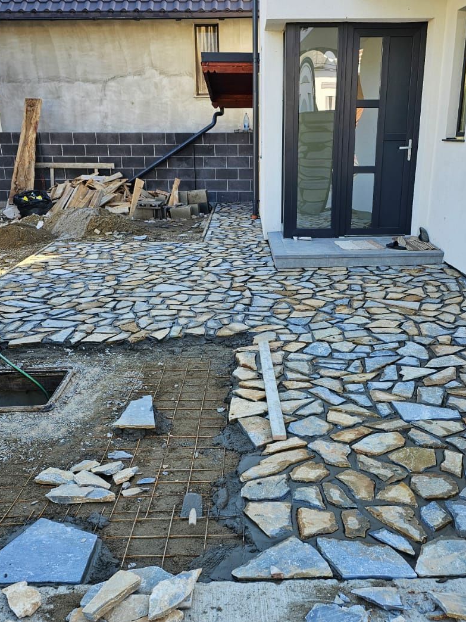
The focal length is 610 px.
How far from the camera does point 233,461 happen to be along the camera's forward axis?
11.8 feet

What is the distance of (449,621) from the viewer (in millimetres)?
2277

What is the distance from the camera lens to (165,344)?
220 inches

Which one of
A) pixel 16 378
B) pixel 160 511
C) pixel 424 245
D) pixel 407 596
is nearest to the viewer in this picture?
pixel 407 596

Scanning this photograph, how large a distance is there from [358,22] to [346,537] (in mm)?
7501

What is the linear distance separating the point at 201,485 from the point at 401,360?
231cm

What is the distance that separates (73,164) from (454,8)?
8.68m

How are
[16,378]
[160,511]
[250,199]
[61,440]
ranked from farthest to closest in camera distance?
[250,199]
[16,378]
[61,440]
[160,511]

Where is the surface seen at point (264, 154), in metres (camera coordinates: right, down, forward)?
(0.48, -2.33, 9.41)

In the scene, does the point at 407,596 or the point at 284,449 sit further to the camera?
the point at 284,449

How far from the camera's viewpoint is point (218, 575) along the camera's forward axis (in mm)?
2620

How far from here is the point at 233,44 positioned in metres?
14.7

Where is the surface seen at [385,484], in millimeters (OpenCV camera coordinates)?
(843, 954, 3291)

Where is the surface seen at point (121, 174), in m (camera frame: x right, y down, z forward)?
(-2.40, -2.90, 13.62)

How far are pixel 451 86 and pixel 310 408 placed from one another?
18.6 ft

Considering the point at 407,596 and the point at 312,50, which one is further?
the point at 312,50

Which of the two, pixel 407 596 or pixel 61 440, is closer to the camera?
pixel 407 596

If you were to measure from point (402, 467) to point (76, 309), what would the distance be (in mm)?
4233

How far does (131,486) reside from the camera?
3.36 metres

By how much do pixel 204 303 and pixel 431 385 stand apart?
2.94 meters

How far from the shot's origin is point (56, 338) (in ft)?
18.8

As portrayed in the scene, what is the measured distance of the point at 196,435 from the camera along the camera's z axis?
3.93m

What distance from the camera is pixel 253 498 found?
319cm
